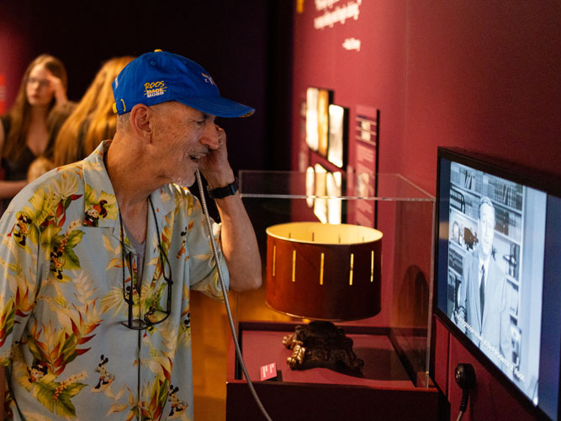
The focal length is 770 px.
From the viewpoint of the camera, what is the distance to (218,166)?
1.84 m

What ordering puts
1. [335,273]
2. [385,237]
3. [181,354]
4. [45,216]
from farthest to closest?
1. [385,237]
2. [335,273]
3. [181,354]
4. [45,216]

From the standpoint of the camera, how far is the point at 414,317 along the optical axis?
2.55m

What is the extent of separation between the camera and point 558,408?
1406 mm

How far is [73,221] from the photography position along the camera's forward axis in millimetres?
1577

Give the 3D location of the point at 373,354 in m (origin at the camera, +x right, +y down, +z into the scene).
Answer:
(0.32, 0.49, 2.64)

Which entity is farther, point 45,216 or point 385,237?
point 385,237

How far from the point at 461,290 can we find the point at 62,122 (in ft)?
11.8

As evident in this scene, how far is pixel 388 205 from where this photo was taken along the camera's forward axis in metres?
2.66

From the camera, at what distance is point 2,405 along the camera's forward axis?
1.51 m

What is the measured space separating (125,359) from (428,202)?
1.09 meters

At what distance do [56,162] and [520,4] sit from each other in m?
3.48

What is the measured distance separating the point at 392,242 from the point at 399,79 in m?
0.66

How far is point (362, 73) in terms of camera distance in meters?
3.74

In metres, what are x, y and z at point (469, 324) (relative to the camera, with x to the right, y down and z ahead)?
(0.47, 0.28, 1.91)

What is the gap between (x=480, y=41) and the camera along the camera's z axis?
6.83 ft

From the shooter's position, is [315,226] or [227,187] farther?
[315,226]

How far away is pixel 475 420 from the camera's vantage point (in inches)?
80.3

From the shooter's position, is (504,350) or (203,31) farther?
(203,31)

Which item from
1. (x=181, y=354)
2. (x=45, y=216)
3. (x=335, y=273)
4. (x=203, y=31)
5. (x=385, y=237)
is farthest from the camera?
(x=203, y=31)

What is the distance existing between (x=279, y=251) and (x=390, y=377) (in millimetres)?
545

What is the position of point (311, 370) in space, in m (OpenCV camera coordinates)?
(0.10, 0.52, 2.51)

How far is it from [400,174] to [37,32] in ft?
17.9
